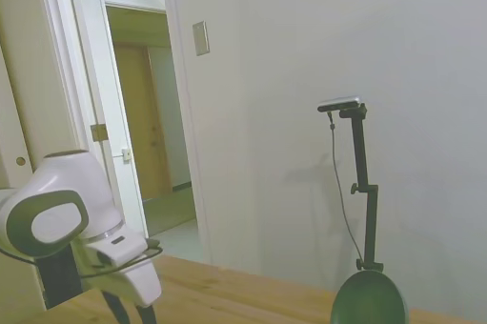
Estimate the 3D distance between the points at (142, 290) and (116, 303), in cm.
15.8
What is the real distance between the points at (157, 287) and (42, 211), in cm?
20.8
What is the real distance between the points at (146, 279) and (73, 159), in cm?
21.0
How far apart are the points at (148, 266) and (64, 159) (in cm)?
20.2
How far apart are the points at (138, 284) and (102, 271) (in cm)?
11.3
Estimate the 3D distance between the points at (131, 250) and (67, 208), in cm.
11.2
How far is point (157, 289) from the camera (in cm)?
59.6
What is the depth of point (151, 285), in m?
0.587
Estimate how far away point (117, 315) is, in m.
0.709
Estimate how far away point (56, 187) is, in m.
0.529
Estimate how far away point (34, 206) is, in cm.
49.5
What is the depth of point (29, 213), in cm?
49.0
